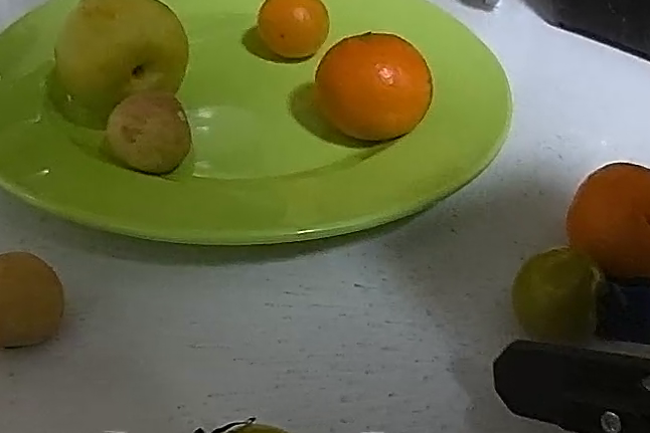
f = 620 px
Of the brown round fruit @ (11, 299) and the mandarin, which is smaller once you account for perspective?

the brown round fruit

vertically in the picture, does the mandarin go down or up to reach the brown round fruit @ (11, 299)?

down

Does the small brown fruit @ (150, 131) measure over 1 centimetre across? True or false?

true

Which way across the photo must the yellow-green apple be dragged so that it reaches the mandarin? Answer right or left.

right

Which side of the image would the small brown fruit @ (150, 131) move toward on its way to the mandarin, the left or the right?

right

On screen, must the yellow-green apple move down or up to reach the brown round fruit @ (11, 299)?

down

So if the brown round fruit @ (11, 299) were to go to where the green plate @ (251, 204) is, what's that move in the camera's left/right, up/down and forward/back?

6.1 centimetres right; 2.7 centimetres up; 2.8 centimetres forward

